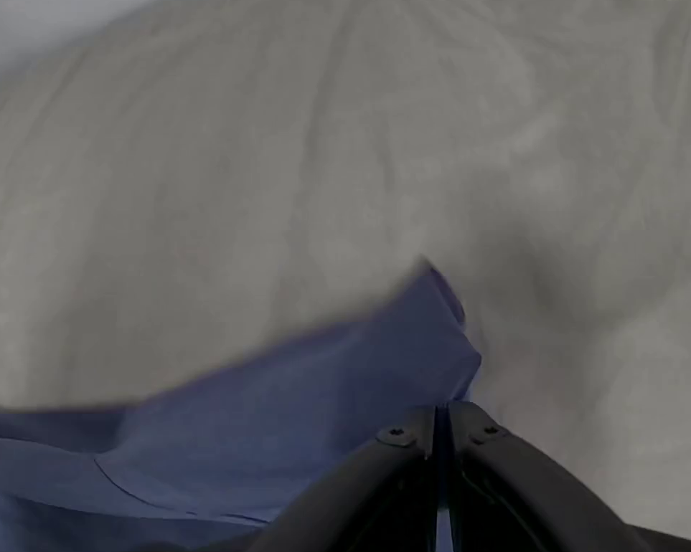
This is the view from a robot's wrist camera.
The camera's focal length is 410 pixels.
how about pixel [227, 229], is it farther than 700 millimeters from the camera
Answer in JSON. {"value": false}
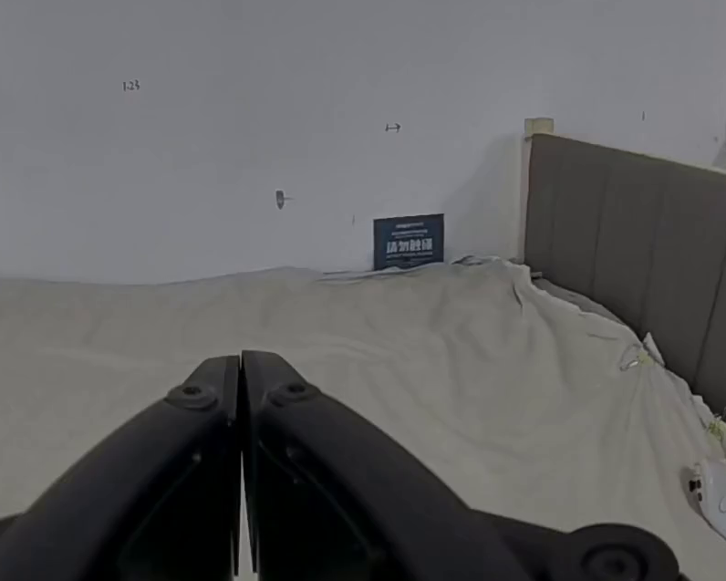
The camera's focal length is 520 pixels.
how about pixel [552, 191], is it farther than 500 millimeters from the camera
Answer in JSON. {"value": true}
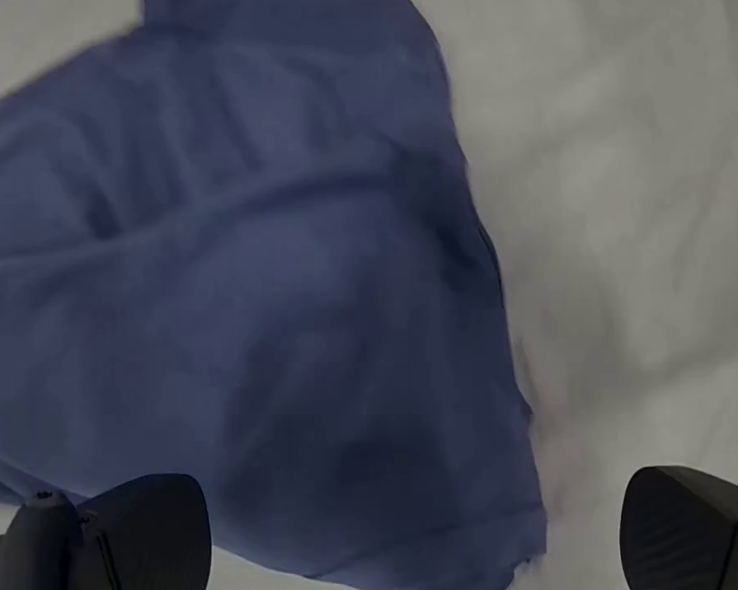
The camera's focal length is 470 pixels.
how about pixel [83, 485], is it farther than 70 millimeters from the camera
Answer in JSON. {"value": true}
